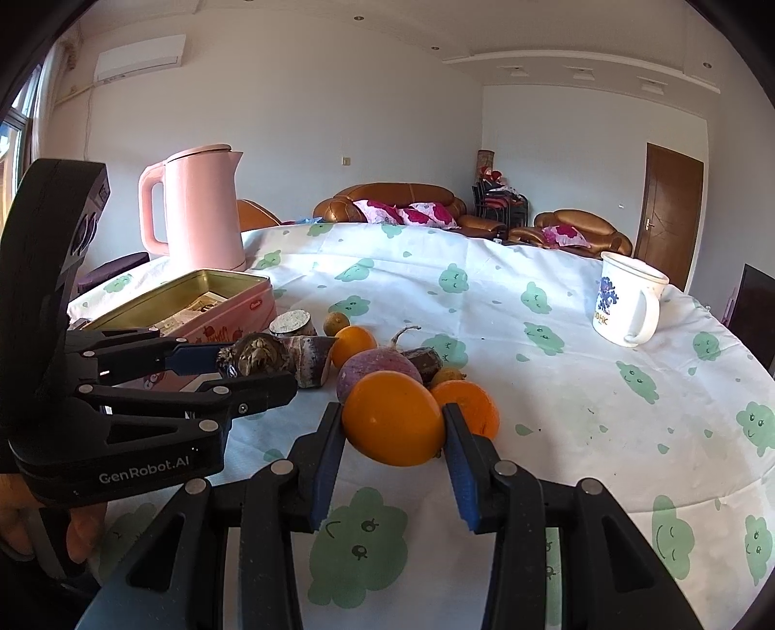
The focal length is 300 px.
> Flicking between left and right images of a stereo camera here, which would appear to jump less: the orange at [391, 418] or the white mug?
the white mug
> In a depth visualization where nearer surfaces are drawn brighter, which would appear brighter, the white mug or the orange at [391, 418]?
the orange
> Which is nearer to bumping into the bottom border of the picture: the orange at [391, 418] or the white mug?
the orange
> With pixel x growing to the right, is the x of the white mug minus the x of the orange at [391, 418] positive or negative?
positive
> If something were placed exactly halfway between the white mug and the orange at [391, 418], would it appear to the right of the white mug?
no
